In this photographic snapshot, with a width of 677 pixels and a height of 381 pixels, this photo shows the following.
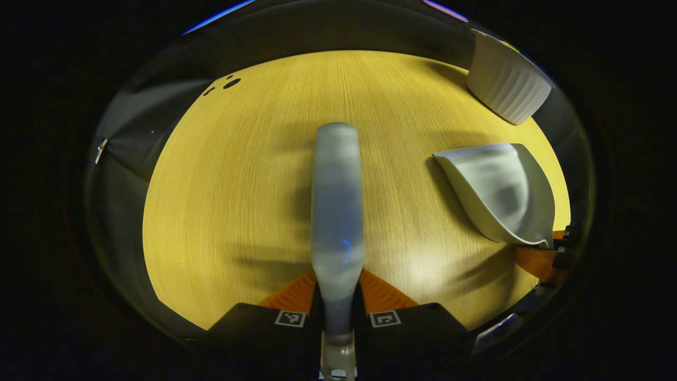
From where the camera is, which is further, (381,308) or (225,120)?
(225,120)

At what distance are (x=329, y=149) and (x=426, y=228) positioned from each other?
5.12 inches

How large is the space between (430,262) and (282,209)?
0.170 meters

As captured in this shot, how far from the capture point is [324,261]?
102 mm

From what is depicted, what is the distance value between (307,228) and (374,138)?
14.3cm

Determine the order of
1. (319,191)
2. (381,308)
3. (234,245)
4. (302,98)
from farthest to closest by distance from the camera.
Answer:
(302,98), (234,245), (319,191), (381,308)

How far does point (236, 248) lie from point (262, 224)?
0.158 feet

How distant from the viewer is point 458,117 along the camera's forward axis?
204 millimetres

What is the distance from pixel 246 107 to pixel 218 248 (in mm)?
270

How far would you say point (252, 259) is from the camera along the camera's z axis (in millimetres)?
155

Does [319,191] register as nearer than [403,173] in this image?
Yes

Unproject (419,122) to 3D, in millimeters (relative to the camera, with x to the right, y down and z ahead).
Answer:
(116, -115, 202)

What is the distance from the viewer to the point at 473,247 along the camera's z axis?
0.466ft

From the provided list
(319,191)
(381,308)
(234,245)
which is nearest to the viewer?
(381,308)

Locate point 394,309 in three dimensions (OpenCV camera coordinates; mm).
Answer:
(34, 78, 74)

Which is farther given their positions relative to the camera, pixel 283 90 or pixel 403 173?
pixel 283 90

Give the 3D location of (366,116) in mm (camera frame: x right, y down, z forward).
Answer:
(39, -120, 209)

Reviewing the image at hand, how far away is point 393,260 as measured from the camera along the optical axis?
14.8 centimetres

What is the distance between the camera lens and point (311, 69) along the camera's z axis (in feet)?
0.889

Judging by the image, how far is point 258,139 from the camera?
0.682 feet

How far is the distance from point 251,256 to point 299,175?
0.117 metres

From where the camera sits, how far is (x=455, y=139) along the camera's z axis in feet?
0.625

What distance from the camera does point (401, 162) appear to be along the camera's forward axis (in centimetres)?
18.3
